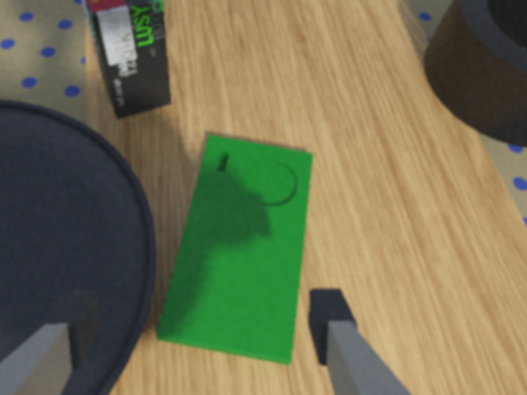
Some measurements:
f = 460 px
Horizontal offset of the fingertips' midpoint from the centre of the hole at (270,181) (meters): 0.08 meters
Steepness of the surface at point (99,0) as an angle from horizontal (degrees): 0 degrees
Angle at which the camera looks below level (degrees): 60 degrees
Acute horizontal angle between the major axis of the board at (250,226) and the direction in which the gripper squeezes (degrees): 80 degrees
